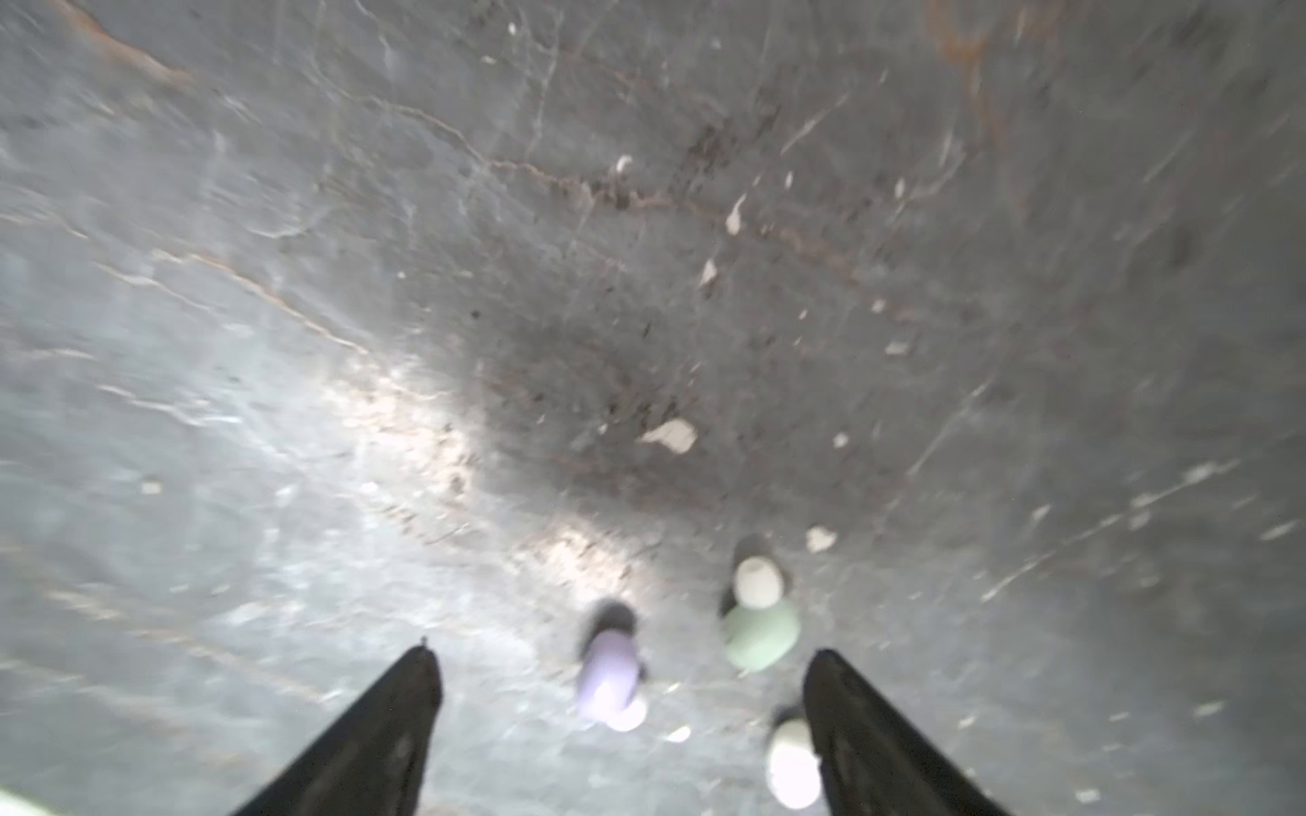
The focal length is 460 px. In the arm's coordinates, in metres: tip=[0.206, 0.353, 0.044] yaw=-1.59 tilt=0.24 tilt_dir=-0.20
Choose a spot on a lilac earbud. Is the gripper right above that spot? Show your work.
Lilac earbud: at (609, 672)
Going straight down, the gripper lands at: (615, 573)
Error right in the picture ≈ -0.002 m
Error up in the picture ≈ -0.024 m
Picture right, in the arm's axes = (cos(yaw), sin(yaw)) = (cos(-1.59), sin(-1.59)) = (-0.019, -1.000)
Picture up, in the arm's axes = (-sin(yaw), cos(yaw)) = (1.000, -0.019)
Move = error right * picture right + error up * picture up = -0.002 * (-0.019, -1.000) + (-0.024) * (1.000, -0.019) = (-0.024, 0.002) m
Goal = tip + move = (0.206, 0.353) + (-0.024, 0.002) = (0.182, 0.355) m
Distance to move = sqrt((-0.024)^2 + 0.002^2) = 0.024 m
Lined up (within 0.02 m)? 0.024 >= 0.02, so no
